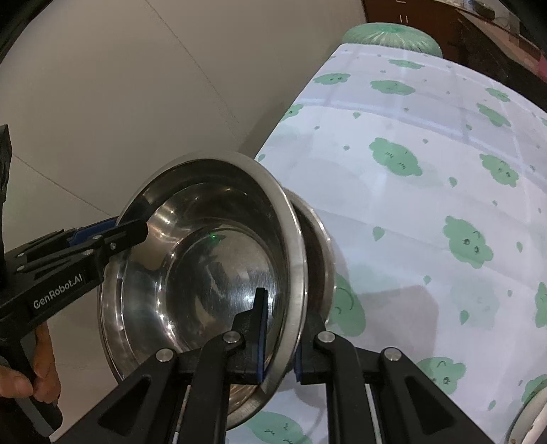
the spot at (194, 314) distance from lens - 156 mm
the spot at (146, 87) camera distance - 326 mm
point-to-point distance the spot at (126, 266)–the spot at (237, 169) - 132 mm
farther object (the spot at (237, 169) | the spot at (346, 208)) - the spot at (346, 208)
range to the spot at (126, 266) - 155 mm
distant one of the spot at (165, 128), the spot at (300, 263) - the spot at (165, 128)
the spot at (194, 314) → the spot at (146, 87) length - 435 mm
the spot at (346, 208) → the spot at (165, 128) length - 408 mm
